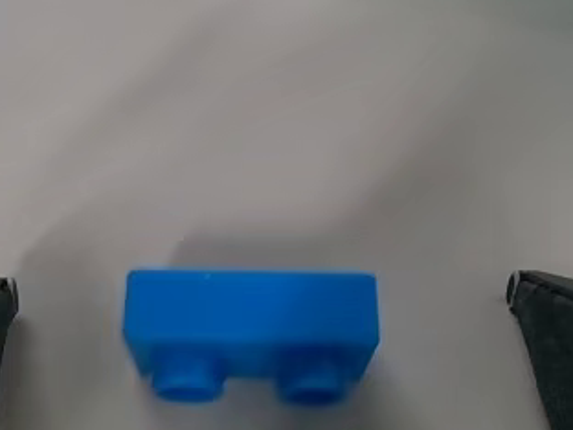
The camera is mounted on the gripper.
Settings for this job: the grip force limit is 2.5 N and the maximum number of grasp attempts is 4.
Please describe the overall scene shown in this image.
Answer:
A blue toy brick with rounded studs rests on a plain, pale grey surface marked by soft shadows. Dark gripper fingertips appear at the left and right edges of the view, on either side of the brick.
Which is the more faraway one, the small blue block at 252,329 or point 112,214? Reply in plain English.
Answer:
Farther: point 112,214
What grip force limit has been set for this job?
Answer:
2.5 N.
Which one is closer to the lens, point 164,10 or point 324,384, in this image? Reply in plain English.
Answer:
Point 324,384, I think.
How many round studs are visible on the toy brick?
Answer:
Two studs.
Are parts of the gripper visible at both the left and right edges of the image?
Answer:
Yes, parts of the gripper are visible at both side edges.
